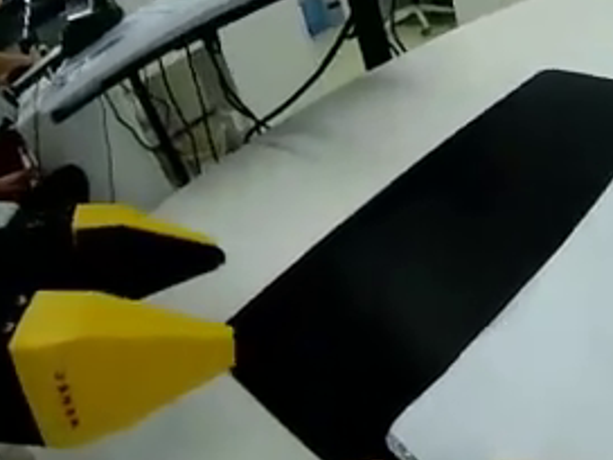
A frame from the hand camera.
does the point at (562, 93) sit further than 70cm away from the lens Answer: No
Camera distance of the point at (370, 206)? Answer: 25.6cm
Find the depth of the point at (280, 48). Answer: 188.1cm
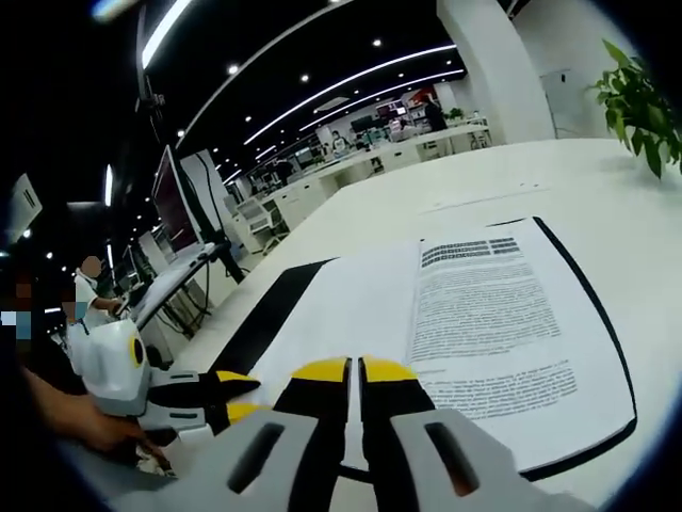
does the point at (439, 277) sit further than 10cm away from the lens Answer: Yes
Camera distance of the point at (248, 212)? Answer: 307.6cm
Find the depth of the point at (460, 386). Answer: 12.7cm
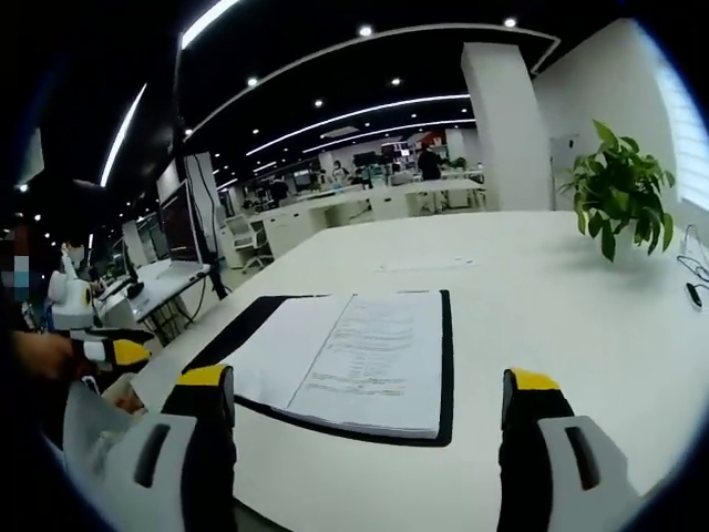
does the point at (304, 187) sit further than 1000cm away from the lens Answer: No
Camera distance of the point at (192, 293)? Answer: 167.0cm
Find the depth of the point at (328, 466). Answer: 17.9cm
